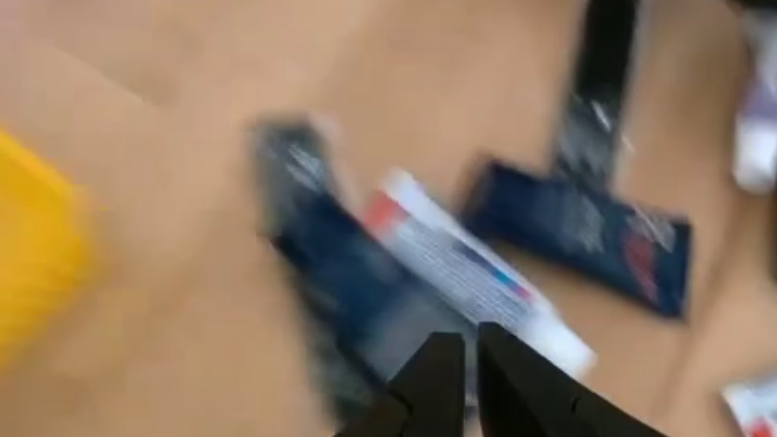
I need to line up with the dark tube located at 338,286. How far sideways (millimetres)?
39 mm to the left.
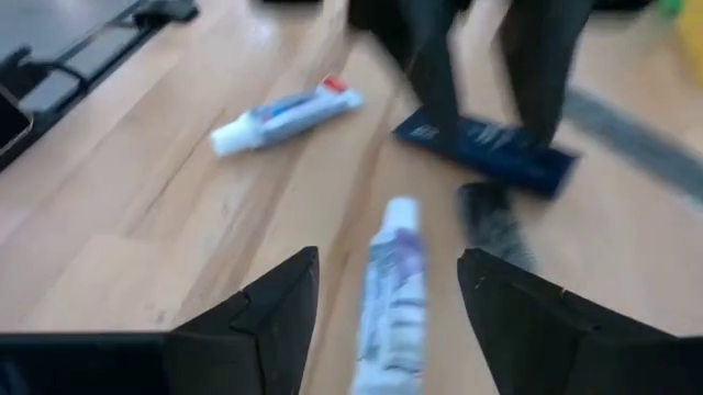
I need to line up with the dark blue sachet located at 483,148. How far sideways (millimetres)?
62 mm to the right.
